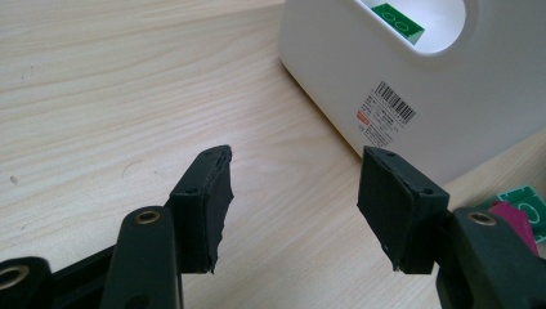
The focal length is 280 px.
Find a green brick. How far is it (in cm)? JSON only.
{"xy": [406, 27], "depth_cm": 25.0}
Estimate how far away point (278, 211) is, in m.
0.162
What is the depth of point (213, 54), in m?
0.227
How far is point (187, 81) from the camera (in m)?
0.205
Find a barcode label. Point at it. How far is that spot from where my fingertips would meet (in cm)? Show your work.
Where the fingertips would meet: at (298, 170), depth ~ 11.2 cm
Barcode label: at (398, 106), depth ~ 14.0 cm
Forward = object depth - fingertip depth = 14.0 - 11.2 = 2.8 cm
Right of the fingertips ~ 5.3 cm
Down from the fingertips ~ -3.1 cm
Straight-line distance = sqrt(forward**2 + right**2 + down**2) = sqrt(2.8**2 + 5.3**2 + (-3.1)**2) = 6.7 cm
